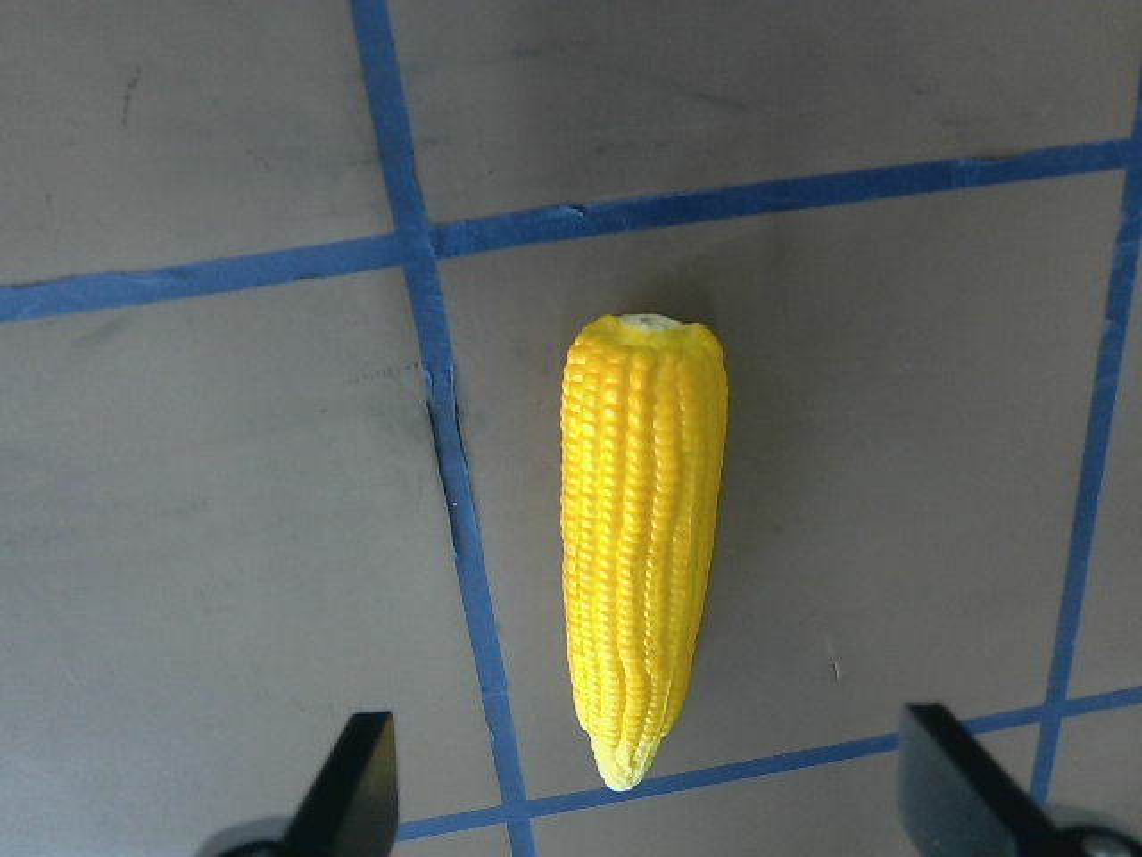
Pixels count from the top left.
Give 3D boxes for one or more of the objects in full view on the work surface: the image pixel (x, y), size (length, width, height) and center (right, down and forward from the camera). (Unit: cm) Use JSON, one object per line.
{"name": "yellow corn cob", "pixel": [645, 397], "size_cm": [17.5, 4.7, 4.5], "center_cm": [1.9, 4.7, 28.1]}

